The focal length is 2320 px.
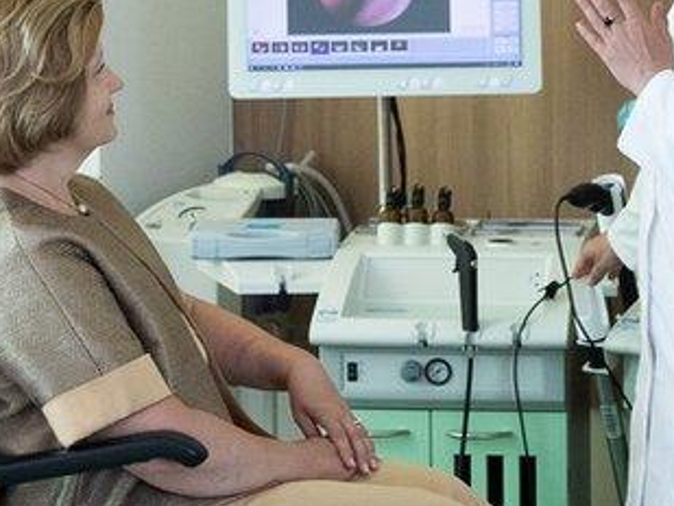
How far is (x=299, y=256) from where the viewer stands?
3674 millimetres

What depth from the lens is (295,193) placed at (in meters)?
4.21

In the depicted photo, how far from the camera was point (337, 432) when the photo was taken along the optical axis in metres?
2.83

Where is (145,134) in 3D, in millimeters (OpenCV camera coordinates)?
(-351, -217, 4270)

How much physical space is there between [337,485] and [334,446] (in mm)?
92

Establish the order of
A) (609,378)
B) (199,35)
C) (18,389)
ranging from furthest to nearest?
(199,35) → (609,378) → (18,389)

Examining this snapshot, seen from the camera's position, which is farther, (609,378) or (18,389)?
(609,378)

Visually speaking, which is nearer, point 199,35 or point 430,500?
point 430,500

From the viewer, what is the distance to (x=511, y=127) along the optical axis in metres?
4.26

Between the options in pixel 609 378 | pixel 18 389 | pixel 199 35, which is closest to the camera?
pixel 18 389

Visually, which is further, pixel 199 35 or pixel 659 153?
pixel 199 35

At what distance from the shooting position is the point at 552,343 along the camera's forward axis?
3.34m

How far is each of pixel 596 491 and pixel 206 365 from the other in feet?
5.03

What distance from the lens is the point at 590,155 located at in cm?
420

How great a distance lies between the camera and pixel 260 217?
158 inches

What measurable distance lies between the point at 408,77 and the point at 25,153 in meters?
1.27

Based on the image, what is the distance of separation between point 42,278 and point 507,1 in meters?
1.46

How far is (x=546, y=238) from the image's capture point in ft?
12.7

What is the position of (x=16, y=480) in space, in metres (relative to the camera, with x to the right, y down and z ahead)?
(-0.35, 0.25, 2.51)

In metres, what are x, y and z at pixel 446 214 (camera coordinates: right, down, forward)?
(0.19, -0.06, 3.93)

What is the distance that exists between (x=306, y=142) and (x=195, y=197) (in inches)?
17.3

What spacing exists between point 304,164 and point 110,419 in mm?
1816

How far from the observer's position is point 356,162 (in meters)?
4.41
